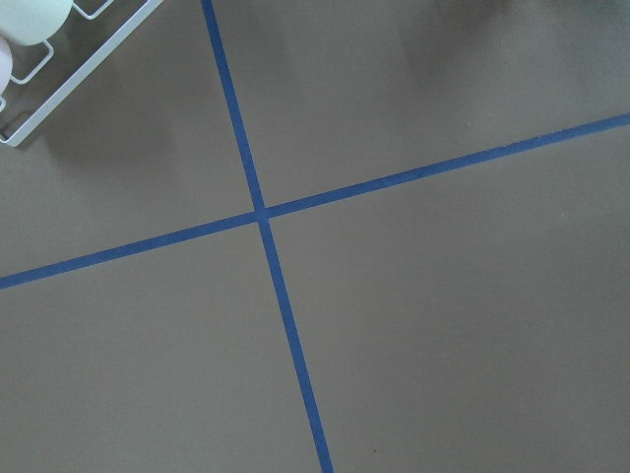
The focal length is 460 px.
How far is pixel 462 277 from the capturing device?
0.410 metres

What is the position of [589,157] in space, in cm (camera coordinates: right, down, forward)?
(25.2, -7.6, 42.1)

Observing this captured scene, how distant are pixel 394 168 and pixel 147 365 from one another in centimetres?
28.1

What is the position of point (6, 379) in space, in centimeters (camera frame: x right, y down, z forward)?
(-27.0, 12.3, 39.8)

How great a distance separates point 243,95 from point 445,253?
0.233m

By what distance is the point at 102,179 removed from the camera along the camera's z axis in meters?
0.411

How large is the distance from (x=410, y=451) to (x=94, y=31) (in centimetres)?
46.8

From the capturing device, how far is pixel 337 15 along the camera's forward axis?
16.85 inches

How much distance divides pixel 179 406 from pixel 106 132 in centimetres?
25.2

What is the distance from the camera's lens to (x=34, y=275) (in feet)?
1.330

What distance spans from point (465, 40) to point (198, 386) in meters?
0.398

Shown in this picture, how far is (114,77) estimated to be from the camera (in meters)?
0.417

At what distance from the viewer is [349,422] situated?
39.9 cm

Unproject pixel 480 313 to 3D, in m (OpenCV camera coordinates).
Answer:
(0.147, 0.066, 0.408)

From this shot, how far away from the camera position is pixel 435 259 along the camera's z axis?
41.1 centimetres

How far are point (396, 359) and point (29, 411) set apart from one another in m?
0.323

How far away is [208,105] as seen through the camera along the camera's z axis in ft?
1.369

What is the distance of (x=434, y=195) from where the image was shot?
41.6cm
